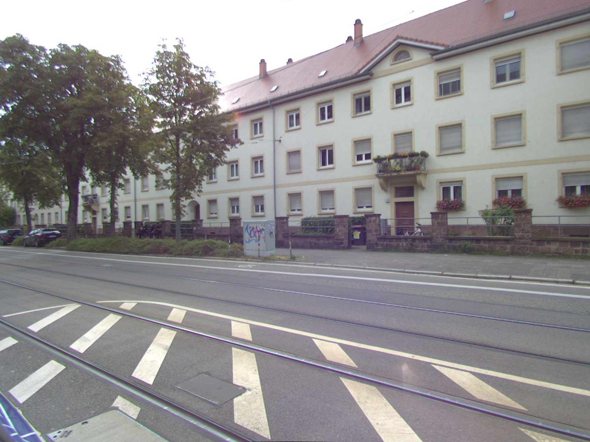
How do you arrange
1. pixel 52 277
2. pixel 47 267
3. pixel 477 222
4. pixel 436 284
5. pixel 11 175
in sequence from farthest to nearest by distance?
1. pixel 11 175
2. pixel 477 222
3. pixel 47 267
4. pixel 52 277
5. pixel 436 284

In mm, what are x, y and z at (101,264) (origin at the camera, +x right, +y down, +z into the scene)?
(-7604, 1667, 14352)

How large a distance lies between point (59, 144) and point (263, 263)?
62.4 feet

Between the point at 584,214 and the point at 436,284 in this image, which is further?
the point at 584,214

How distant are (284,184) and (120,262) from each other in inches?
564

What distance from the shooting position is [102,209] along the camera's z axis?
4416 cm

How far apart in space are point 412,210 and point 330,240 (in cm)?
665

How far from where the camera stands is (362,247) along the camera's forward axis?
1846 cm

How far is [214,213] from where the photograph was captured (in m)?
32.2

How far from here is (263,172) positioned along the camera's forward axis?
28.2 m

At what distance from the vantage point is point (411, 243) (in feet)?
50.3

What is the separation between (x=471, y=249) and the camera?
1391 centimetres

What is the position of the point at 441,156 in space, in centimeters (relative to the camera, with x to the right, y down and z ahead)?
(807, -343, 2032)

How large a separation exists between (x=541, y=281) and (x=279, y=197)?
19964 millimetres

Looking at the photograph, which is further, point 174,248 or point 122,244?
point 122,244

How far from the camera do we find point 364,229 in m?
19.8

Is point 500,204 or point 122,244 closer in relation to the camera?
point 500,204

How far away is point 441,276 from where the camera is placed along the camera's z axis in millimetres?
9498

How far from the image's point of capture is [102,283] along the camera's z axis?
9.44 m

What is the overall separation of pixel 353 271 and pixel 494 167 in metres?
12.4

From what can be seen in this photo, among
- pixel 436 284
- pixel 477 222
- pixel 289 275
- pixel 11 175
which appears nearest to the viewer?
pixel 436 284

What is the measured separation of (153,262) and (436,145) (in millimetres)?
15787

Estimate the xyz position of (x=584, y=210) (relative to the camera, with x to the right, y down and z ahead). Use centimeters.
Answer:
(1300, -46, 1671)
